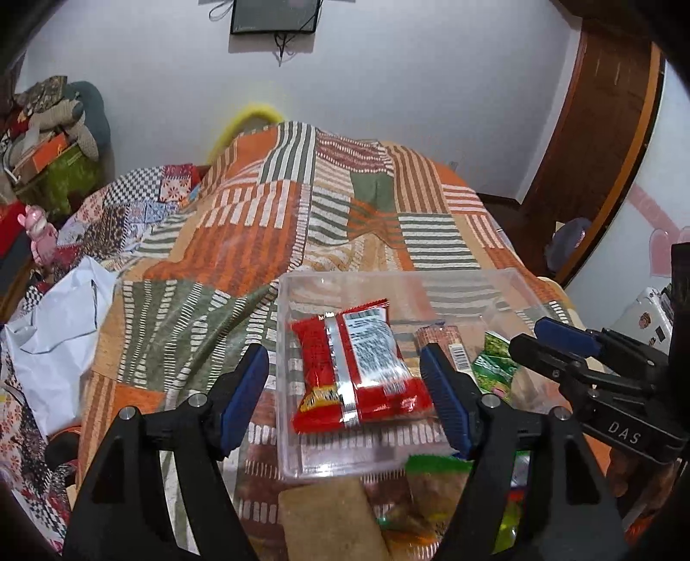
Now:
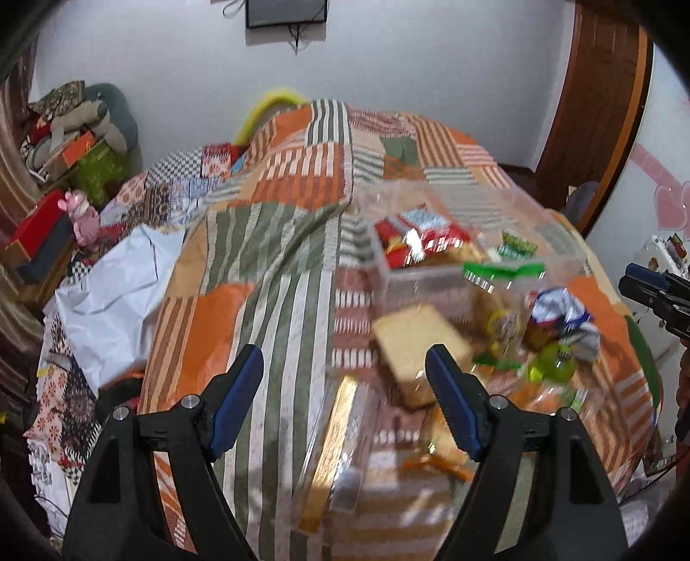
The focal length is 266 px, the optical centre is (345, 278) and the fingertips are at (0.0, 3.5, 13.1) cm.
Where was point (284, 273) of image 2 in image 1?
[193, 386]
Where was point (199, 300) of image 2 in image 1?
[117, 388]
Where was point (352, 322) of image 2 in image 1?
[266, 466]
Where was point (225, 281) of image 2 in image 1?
[134, 380]
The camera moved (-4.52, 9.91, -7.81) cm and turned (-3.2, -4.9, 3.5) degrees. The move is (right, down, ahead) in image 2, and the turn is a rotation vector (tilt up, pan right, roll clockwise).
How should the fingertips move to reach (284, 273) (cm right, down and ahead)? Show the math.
Same point in image 1: (193, 386)
Lens distortion: too large to triangulate
Depth ≈ 29.0 cm
Right of the camera ≈ -6.8 cm
Down from the camera ≈ -0.6 cm
Offset = (right, down, depth) − fingertips = (-6.8, -0.6, 29.0) − (0.0, 3.5, 13.1) = (-6.8, -4.1, 15.9) cm
Would closing now pinch that exact spot? no
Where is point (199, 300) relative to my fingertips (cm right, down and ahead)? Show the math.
Same point in image 1: (117, 388)
Lens distortion: too large to triangulate
Depth ≈ 30.2 cm
Right of the camera ≈ -18.7 cm
Down from the camera ≈ 2.8 cm
Offset = (right, down, depth) − fingertips = (-18.7, 2.8, 30.2) − (0.0, 3.5, 13.1) = (-18.7, -0.7, 17.1) cm
Would closing now pinch that exact spot? no
